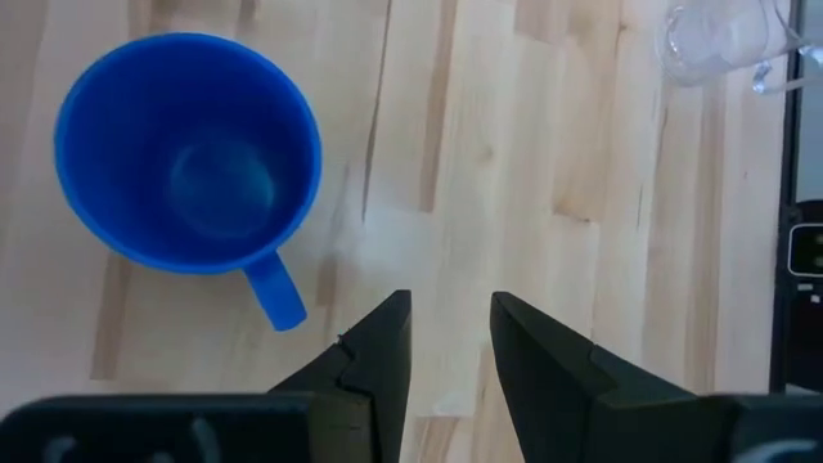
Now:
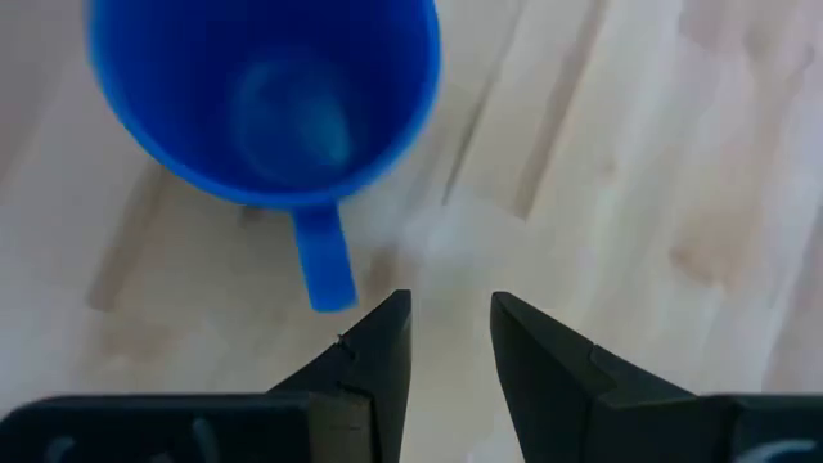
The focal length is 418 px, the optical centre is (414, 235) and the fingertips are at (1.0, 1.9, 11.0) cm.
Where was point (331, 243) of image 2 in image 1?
[278, 282]
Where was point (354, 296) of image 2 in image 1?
[305, 312]
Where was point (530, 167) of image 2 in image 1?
[426, 170]
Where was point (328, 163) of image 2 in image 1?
[261, 210]
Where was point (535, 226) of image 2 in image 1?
[442, 216]
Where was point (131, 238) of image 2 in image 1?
[115, 314]
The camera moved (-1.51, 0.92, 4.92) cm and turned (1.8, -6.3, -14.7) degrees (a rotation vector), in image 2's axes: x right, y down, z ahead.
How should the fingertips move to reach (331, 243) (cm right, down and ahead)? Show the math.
Match in image 1: (278, 282)
Lens distortion: small
With the camera's turn undone = (278, 282) rotated by (-1.8, 6.3, 14.7) degrees = (318, 264)
Disparity in y = 264 − 243 = 21 px
Pixels from centre = 264 − 235 = 29 px
Depth = (focal length × move down − pixels from centre × move ahead) / disparity = (418 × 0.92 − 29 × 4.92) / 21 = (384.56 − 142.68) / 21 = 241.88 / 21 = 11.5 cm
Right of the camera = (x − centre x) × depth / focal length = (331 − 414) × 11.5 / 418 = -2.3 cm
Down from the camera = (y − centre y) × depth / focal length = (243 − 235) × 11.5 / 418 = 0.2 cm
Offset = (right, down, depth) − fingertips = (-2.3, 0.2, 11.5) − (1.0, 1.9, 11.0) = (-3.3, -1.7, 0.5) cm
Between the fingers? maybe
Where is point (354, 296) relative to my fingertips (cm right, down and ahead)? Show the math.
Match in image 1: (305, 312)
Lens distortion: small
With the camera's turn undone = (305, 312) rotated by (-1.8, 6.3, 14.7) degrees = (335, 300)
Disparity in x = 335 − 354 = -19 px
Pixels from centre = 335 − 414 = -79 px
Depth = (focal length × move right − pixels from centre × move ahead) / disparity = (418 × (-1.51) − (-79) × 4.92) / (-19) = (-631.18 − (-388.68)) / (-19) = -242.5 / (-19) = 12.8 cm
Right of the camera = (x − centre x) × depth / focal length = (354 − 414) × 12.8 / 418 = -1.8 cm
Down from the camera = (y − centre y) × depth / focal length = (296 − 235) × 12.8 / 418 = 1.9 cm
Offset = (right, down, depth) − fingertips = (-1.8, 1.9, 12.8) − (1.0, 1.9, 11.0) = (-2.8, 0.0, 1.8) cm
Between the fingers? no
